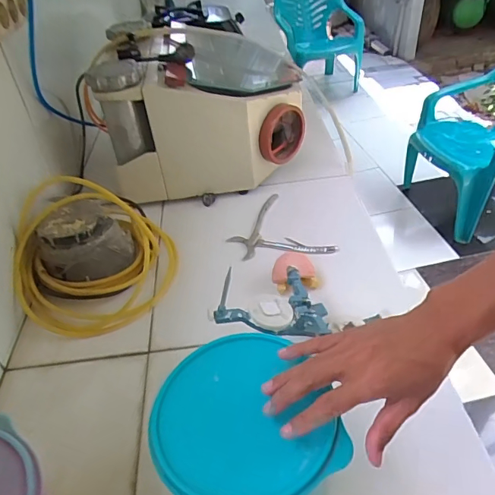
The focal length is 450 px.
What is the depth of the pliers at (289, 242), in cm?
81.6
